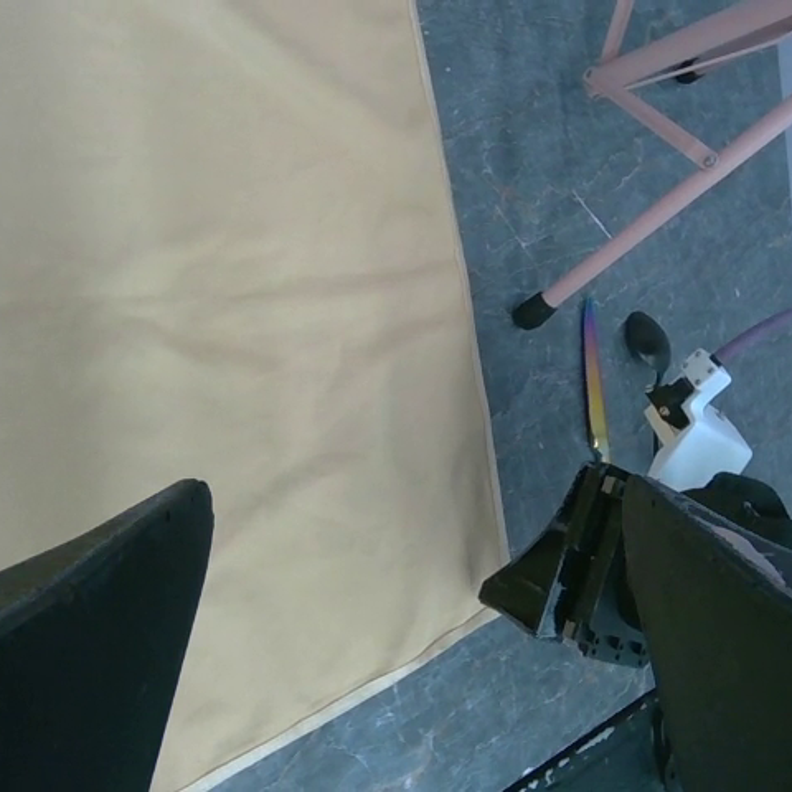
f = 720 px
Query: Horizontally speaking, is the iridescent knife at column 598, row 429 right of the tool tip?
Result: Yes.
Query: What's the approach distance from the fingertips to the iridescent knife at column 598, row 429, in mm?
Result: Approximately 250 millimetres.
